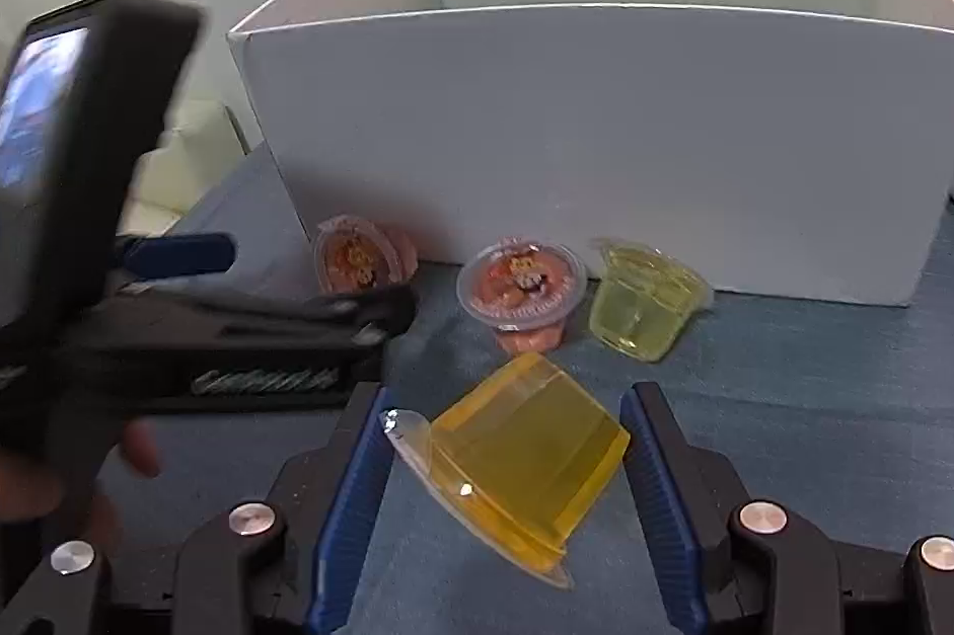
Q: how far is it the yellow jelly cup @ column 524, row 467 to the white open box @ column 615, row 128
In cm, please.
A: 14.2 centimeters.
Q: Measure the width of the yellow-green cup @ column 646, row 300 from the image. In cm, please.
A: 3.5 centimeters.
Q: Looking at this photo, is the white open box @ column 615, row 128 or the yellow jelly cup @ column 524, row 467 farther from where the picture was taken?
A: The white open box.
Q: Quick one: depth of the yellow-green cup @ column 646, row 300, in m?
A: 0.216 meters.
